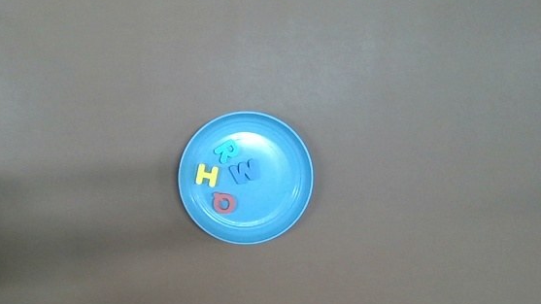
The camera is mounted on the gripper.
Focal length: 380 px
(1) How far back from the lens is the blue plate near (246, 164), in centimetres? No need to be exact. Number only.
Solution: 56
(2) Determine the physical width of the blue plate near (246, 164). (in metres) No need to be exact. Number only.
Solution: 0.20
